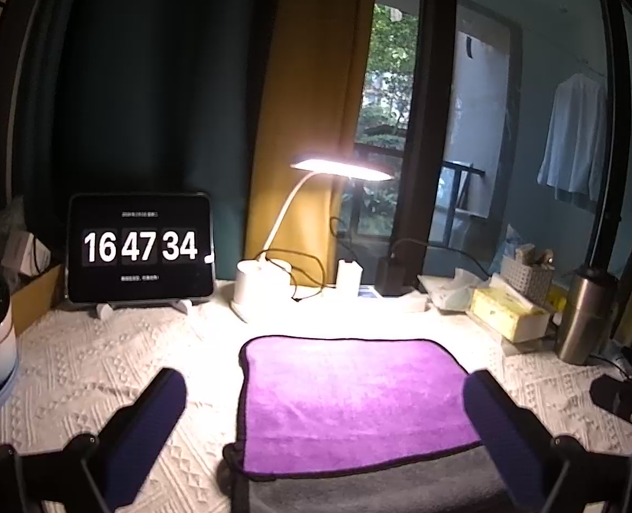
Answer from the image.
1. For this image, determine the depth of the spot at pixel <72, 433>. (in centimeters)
21.6 centimeters
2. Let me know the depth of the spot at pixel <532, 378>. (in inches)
15.8 inches
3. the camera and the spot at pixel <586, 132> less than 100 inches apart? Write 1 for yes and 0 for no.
1
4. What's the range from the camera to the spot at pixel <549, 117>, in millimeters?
1762 millimeters
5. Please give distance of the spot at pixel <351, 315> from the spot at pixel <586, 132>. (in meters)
1.886 meters
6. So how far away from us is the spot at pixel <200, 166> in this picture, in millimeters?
536 millimeters
